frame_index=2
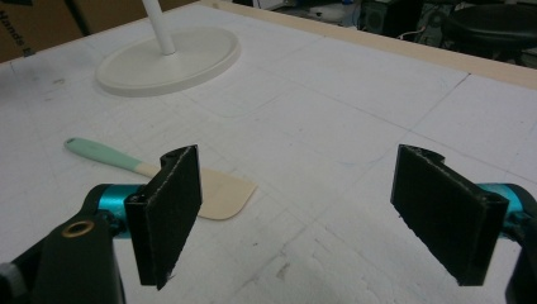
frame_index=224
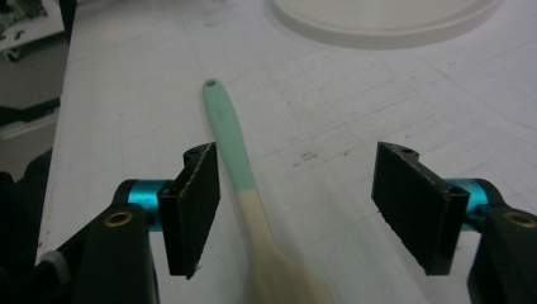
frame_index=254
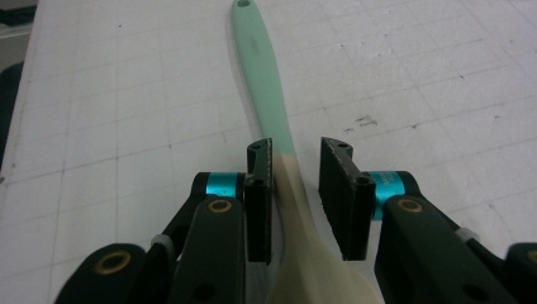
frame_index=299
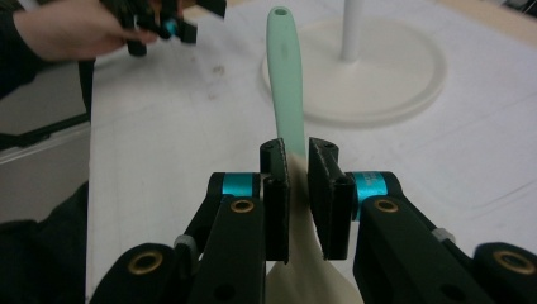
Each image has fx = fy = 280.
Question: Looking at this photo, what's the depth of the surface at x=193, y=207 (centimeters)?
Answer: about 23.8 centimetres

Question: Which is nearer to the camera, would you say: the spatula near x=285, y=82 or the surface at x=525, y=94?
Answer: the spatula near x=285, y=82

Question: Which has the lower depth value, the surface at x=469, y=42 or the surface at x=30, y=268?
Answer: the surface at x=30, y=268

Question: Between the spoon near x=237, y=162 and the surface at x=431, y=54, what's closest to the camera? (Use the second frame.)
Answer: the spoon near x=237, y=162

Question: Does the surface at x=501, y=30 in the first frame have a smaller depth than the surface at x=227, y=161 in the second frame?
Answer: no

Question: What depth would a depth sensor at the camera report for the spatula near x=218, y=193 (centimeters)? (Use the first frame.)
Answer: about 20.7 centimetres

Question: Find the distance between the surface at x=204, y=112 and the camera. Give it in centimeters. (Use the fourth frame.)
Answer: about 31.6 centimetres

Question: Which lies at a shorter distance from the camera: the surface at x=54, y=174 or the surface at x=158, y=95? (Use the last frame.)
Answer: the surface at x=158, y=95

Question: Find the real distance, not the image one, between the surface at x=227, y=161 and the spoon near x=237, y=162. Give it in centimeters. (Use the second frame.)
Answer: about 0.7 centimetres

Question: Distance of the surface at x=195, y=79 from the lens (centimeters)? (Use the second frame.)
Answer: about 22.3 centimetres

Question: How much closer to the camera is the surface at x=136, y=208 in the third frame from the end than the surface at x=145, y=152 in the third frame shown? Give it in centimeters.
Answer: 5.1 centimetres

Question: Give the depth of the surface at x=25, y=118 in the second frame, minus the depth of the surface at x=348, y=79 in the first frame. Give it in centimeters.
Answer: 96.6 centimetres

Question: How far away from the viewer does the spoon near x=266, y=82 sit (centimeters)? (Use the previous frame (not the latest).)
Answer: about 13.4 centimetres

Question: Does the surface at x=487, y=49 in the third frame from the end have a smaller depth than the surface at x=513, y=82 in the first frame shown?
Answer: yes

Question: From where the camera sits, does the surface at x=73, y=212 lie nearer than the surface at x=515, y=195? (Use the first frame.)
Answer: no

